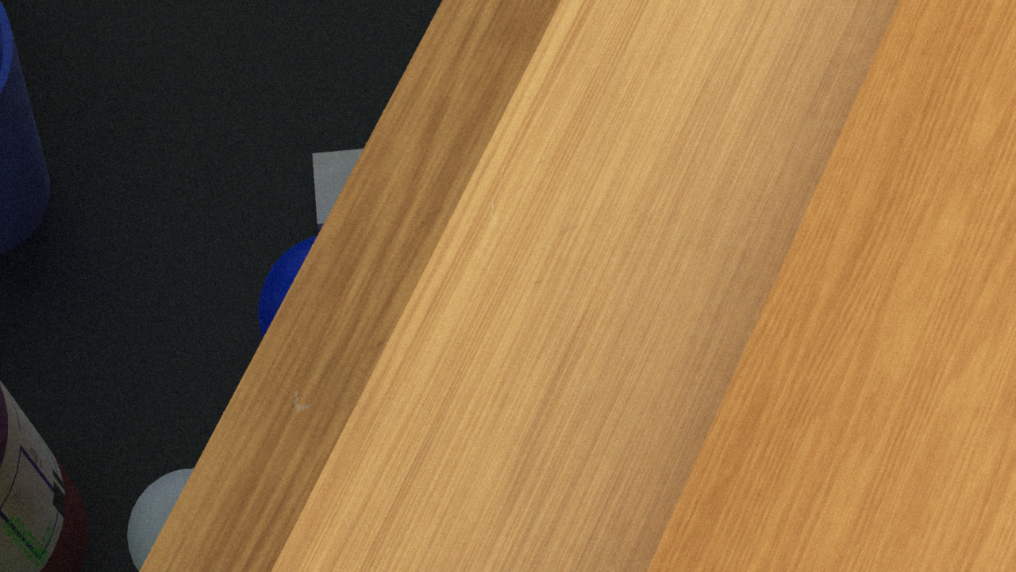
<question>Is the spot at pixel <267, 303> less than 160 cm from the camera?</question>
<answer>yes</answer>
<question>How far does the spot at pixel <526, 27> lie from the point of view of this shot?</question>
<answer>~39.1 cm</answer>
<question>Work out how far the spot at pixel <743, 333> is from the camera's viewpoint.</question>
<answer>~135.0 cm</answer>
<question>How far from the camera would you say the spot at pixel <1, 536> is?</question>
<answer>~67.0 cm</answer>
<question>How far into the scene is the spot at pixel <276, 349>, counting from the camera?</question>
<answer>~36.9 cm</answer>
<question>So how far is the spot at pixel <267, 303> from the spot at pixel <276, 349>?</question>
<answer>~38.1 cm</answer>
